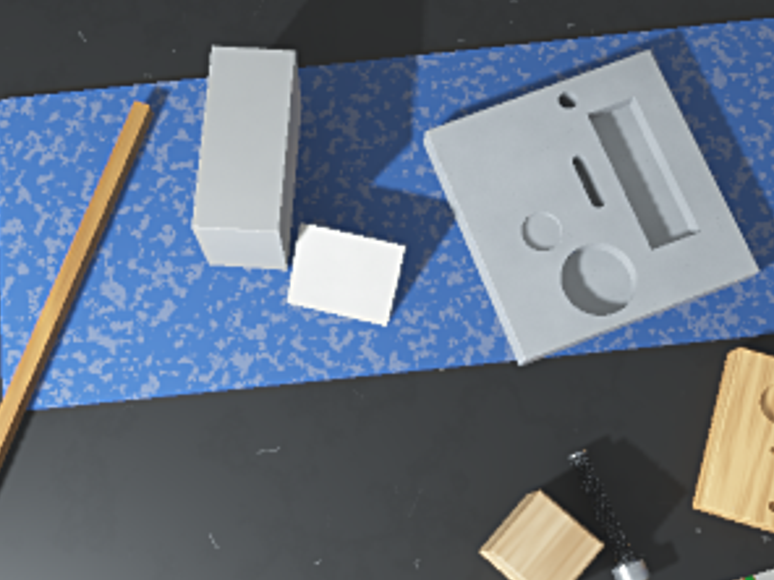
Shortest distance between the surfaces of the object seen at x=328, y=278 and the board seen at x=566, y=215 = 1.7 inches
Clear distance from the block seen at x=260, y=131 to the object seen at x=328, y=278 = 0.2 inches
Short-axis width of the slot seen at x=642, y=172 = 1.3 inches
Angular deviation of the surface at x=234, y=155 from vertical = 90°
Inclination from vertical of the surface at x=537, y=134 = 90°
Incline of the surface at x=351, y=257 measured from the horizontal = 41°
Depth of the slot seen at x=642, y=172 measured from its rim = 0.5 inches
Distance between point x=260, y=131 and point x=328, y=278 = 3.8 inches
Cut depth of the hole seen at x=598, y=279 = 0.4 inches
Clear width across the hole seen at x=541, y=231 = 1.0 inches
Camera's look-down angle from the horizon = 74°
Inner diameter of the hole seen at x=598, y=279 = 1.8 inches
